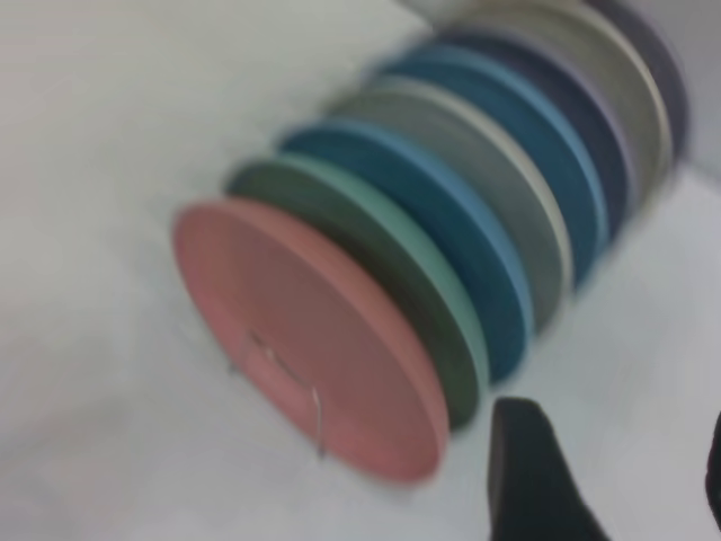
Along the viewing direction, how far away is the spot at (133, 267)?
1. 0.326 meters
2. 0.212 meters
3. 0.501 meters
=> 3
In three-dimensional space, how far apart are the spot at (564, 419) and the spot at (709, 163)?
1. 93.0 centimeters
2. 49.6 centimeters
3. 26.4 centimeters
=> 3
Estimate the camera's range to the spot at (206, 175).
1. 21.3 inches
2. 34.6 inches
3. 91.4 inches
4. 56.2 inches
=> 1
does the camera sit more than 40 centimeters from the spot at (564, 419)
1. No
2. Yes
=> 2
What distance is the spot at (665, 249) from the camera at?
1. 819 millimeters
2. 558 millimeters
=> 2
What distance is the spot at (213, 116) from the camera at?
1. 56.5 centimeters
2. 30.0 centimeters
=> 1
